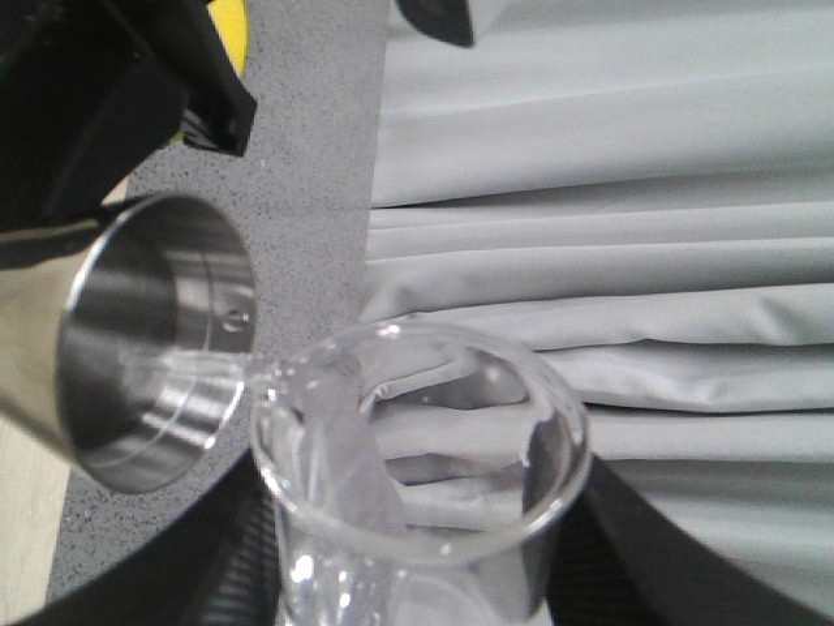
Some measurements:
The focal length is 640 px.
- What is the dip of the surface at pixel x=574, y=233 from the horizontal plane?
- 87°
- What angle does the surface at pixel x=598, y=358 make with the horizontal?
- 88°
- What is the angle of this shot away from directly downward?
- 73°
